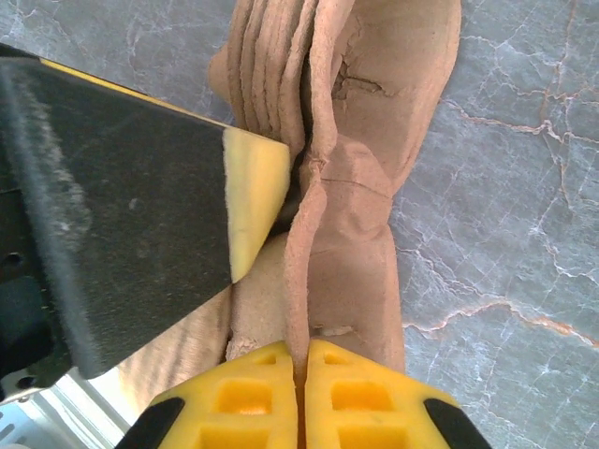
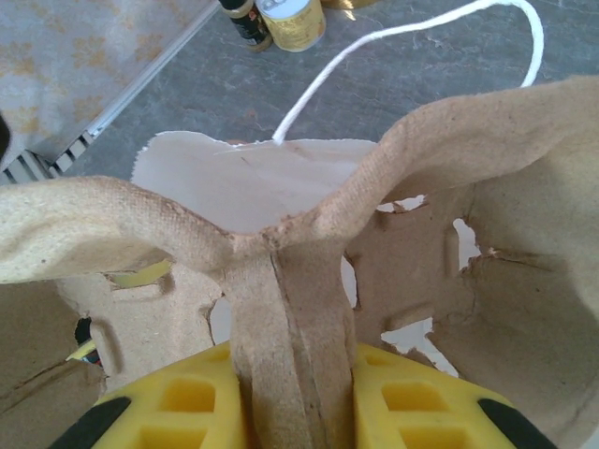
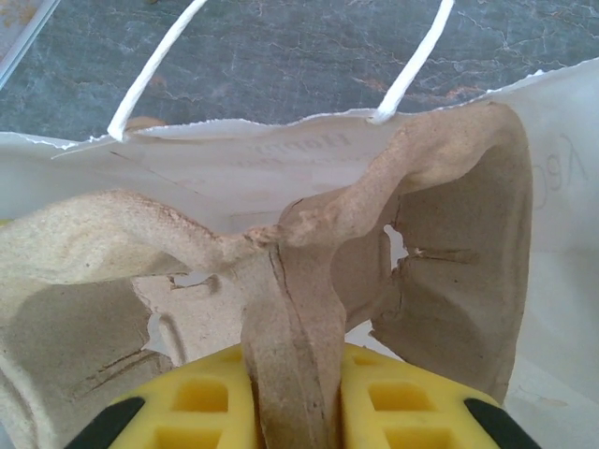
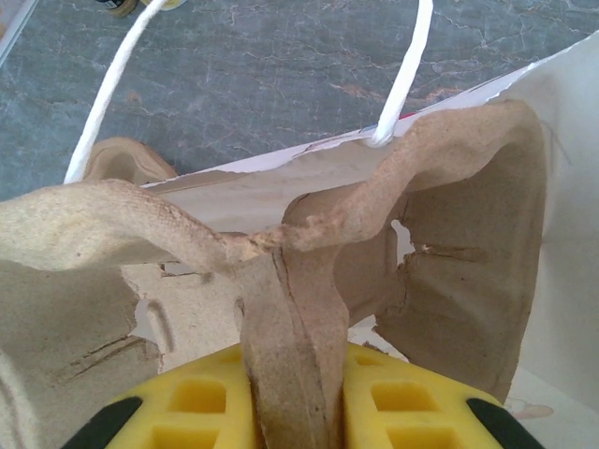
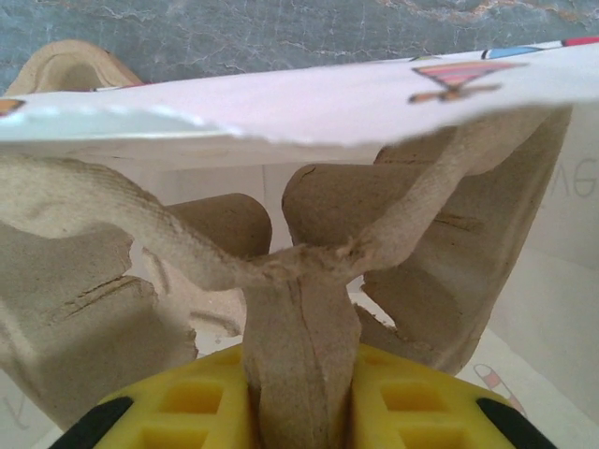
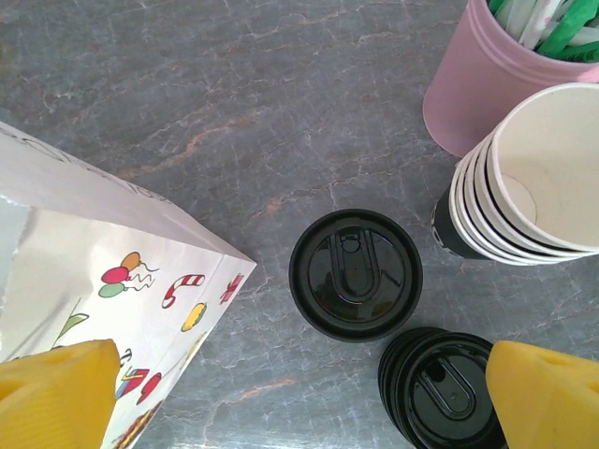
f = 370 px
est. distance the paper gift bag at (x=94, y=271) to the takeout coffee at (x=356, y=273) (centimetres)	14.9
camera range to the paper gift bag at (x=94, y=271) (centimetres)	13.4
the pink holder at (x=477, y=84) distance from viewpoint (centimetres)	26.3
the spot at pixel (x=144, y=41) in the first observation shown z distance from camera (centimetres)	19.9
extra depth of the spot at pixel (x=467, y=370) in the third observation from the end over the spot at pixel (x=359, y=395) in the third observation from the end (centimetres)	7.3
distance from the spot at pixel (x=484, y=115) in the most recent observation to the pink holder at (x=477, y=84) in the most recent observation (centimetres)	3.5
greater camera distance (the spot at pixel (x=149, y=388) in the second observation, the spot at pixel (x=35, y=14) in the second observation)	spot at pixel (x=35, y=14) in the second observation
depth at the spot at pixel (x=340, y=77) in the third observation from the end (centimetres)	36.4
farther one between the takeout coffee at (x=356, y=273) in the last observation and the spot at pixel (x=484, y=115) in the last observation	spot at pixel (x=484, y=115) in the last observation
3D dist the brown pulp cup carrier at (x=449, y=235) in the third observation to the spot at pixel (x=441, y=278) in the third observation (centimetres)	1.6
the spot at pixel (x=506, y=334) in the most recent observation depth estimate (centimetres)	33.2
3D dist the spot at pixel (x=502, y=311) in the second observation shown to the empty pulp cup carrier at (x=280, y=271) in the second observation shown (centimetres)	10.7
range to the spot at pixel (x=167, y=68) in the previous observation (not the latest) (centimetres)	30.3
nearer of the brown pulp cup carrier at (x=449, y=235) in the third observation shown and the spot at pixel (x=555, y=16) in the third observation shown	brown pulp cup carrier at (x=449, y=235) in the third observation shown
